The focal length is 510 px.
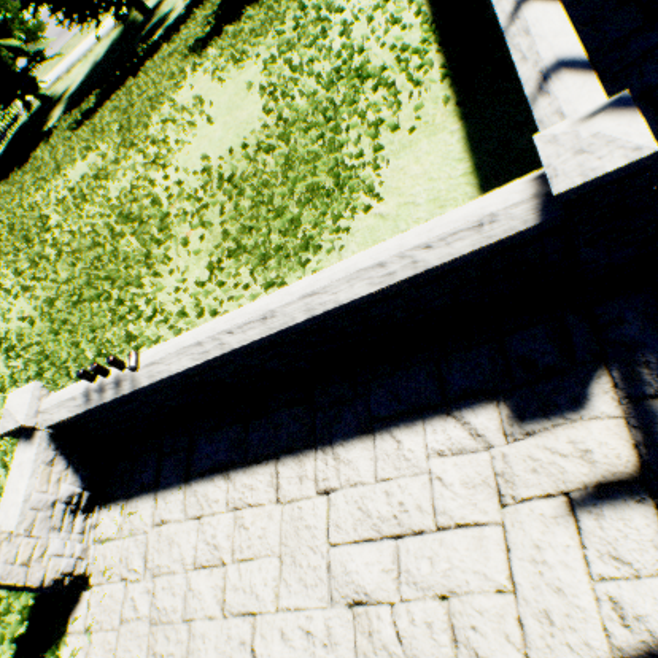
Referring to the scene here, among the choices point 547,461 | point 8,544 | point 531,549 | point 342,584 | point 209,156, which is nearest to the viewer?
point 531,549

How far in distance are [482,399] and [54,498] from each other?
153 inches

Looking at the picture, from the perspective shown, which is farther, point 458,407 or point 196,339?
point 196,339

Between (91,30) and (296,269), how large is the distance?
21.9m

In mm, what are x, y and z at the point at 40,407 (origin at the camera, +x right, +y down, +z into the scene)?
(-2696, 757, 4719)

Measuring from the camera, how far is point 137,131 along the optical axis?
994 centimetres

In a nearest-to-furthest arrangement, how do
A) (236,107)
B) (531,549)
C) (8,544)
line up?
1. (531,549)
2. (8,544)
3. (236,107)

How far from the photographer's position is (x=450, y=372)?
3494mm

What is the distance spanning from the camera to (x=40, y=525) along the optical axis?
4.36 m

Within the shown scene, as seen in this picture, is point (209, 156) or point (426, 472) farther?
point (209, 156)

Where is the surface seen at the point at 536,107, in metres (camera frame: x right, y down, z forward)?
(1.23, -1.29, 3.15)

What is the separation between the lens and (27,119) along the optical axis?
21.3 m

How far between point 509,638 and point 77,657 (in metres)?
3.71

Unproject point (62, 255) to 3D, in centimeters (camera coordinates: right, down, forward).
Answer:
(-459, -122, 896)

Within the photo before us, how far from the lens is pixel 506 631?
255 centimetres

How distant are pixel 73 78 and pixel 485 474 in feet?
73.5

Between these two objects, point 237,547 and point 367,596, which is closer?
point 367,596

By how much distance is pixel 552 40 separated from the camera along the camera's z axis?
3.27 m

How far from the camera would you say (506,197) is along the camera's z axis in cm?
286

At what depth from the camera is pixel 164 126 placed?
9.21 m

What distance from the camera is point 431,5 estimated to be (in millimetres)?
6078

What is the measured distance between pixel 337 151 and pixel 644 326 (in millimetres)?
3626

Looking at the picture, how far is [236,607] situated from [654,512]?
9.07ft
